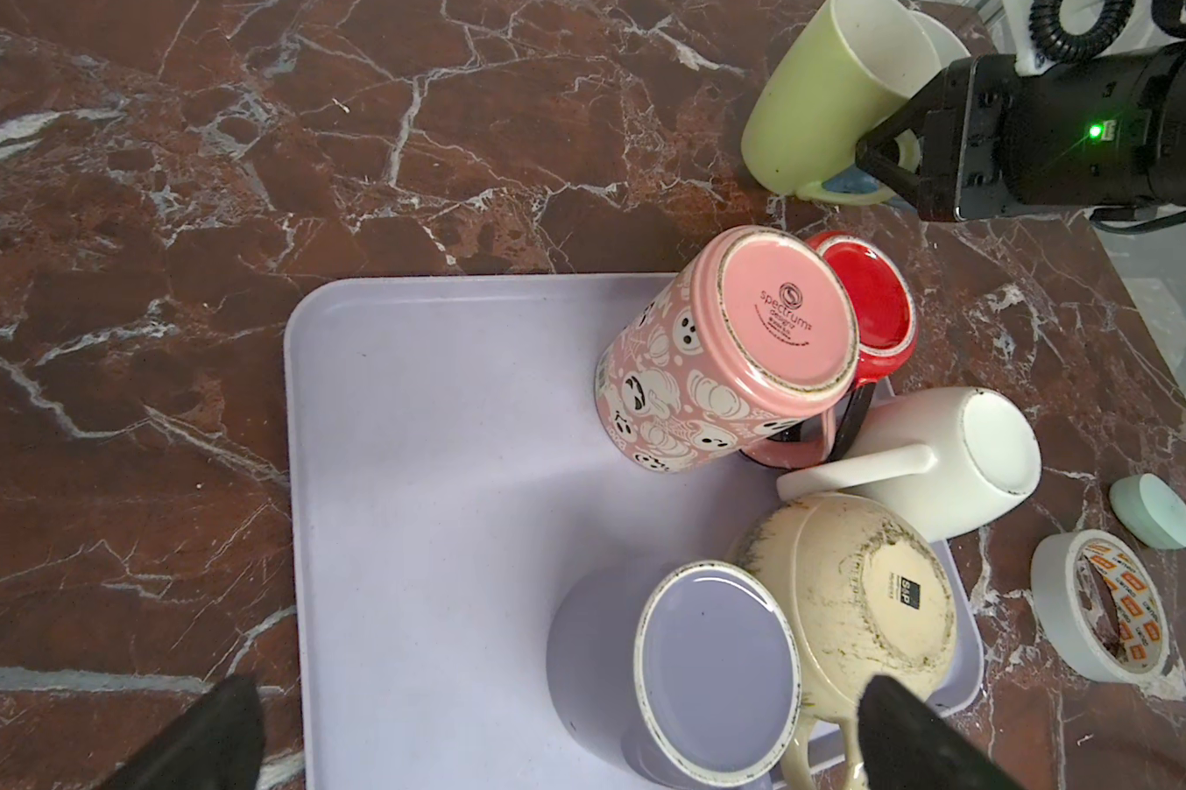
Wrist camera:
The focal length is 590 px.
Sliding a ruler held flat across the picture from its top edge downward, which of the green mug at pixel (812,100) or the pink mug at pixel (730,363) does the ruler reach first?
the green mug
Suppose the image is rotated 180 degrees. Which of the white mug at pixel (949,472) or the green mug at pixel (812,100) would end up nearer the top edge?
the white mug
If you stood behind the lens, would the white mug at pixel (949,472) be on your right compared to the pink mug at pixel (730,363)?
yes
